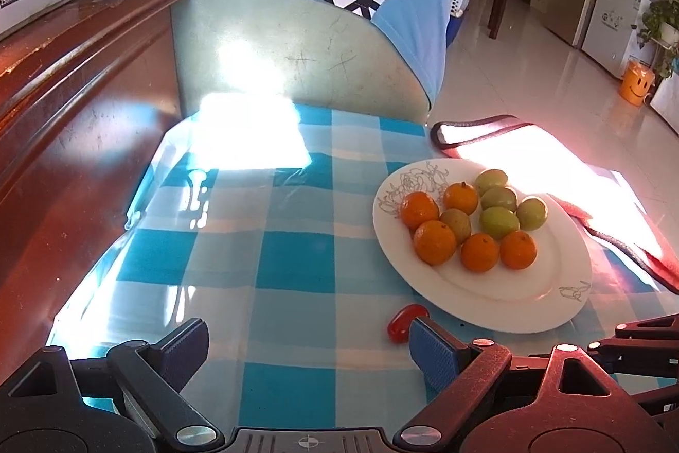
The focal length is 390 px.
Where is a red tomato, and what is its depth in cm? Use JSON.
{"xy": [399, 327], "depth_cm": 23.2}
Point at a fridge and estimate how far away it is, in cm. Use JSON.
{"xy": [610, 41], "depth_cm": 183.4}
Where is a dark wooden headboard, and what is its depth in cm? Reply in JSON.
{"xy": [21, 162], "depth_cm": 16.8}
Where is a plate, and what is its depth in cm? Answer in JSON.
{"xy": [536, 299], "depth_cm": 25.4}
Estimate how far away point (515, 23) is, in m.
2.419
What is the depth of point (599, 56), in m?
1.993
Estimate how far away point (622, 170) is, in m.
1.110
